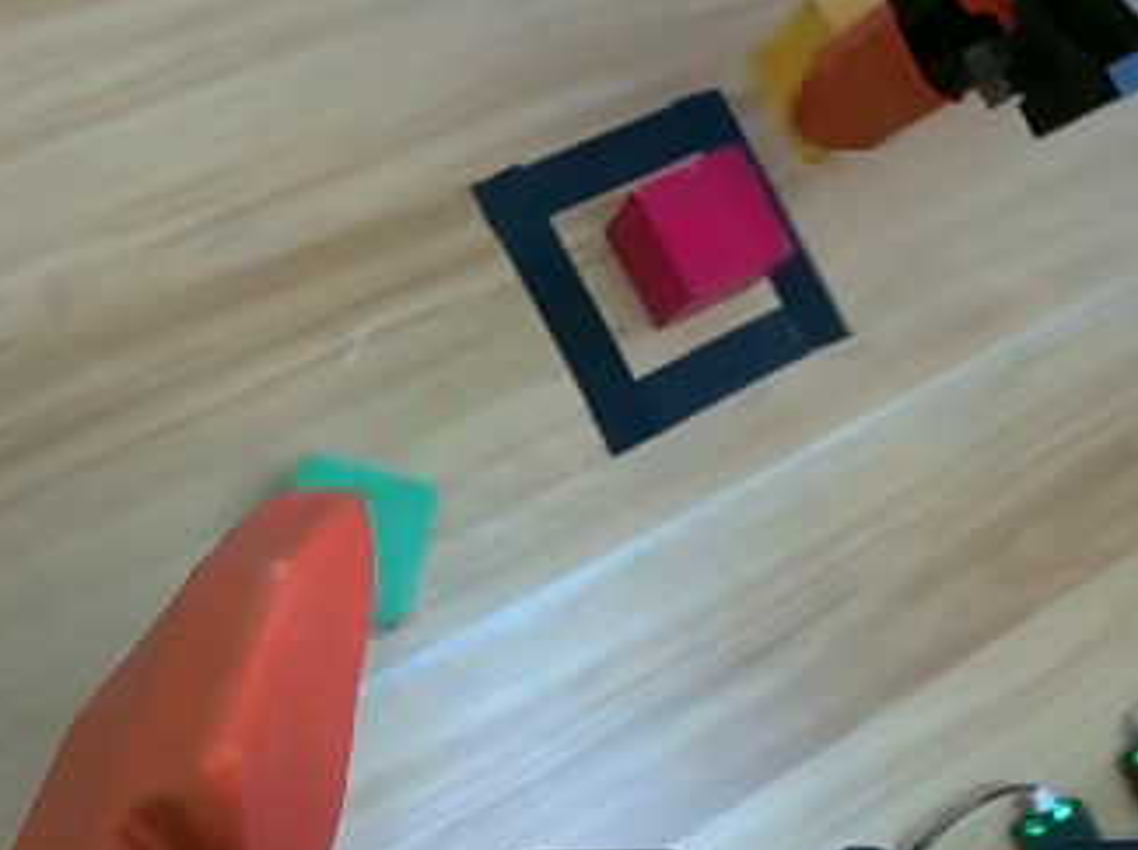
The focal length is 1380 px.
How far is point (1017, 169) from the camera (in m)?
0.532
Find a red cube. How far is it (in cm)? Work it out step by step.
Location: (702, 236)
Edge pixels: (628, 270), (769, 199)
Span in pixels = √((769 − 628)² + (270 − 199)²) = 158 px
Physical span ≈ 5.2 cm
Distance = focal length × physical span ÷ span in pixels = 1380 × 5.2 ÷ 158 = 45.4 cm
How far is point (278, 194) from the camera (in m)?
0.441
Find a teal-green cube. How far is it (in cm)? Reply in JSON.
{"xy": [404, 505], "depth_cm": 39.5}
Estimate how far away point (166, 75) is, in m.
0.438
